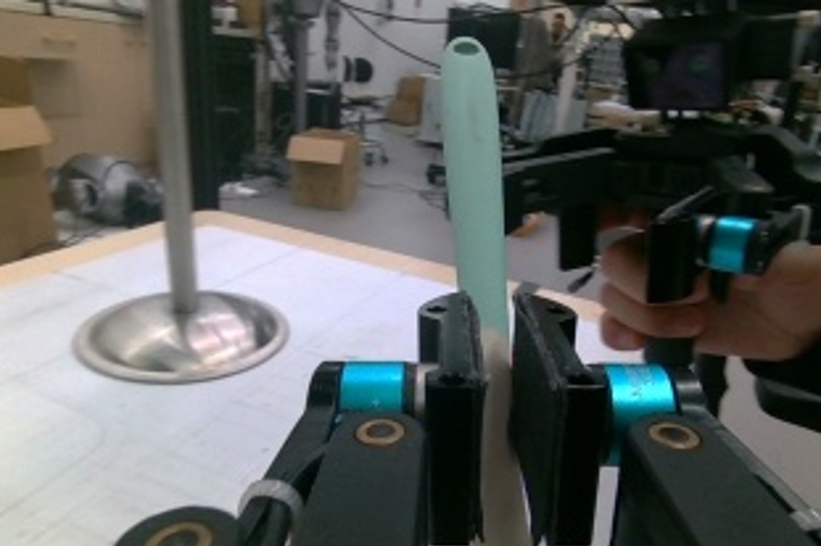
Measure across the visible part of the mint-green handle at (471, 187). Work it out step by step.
True size ~ 1.1 cm
Edge pixels: (449, 188), (499, 186)
Apparent size = sqrt((499 - 449)**2 + (188 - 186)**2) = 50 px
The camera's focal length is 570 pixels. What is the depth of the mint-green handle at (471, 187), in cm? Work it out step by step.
Distance = focal length * true size / apparent size = 570 * 1.1 / 50 = 12.5 cm
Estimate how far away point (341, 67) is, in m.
3.857
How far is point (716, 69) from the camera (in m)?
0.213
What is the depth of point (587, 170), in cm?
22.4
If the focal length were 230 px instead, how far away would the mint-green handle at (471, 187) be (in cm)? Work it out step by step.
Distance = focal length * true size / apparent size = 230 * 1.1 / 50 = 5.1 cm
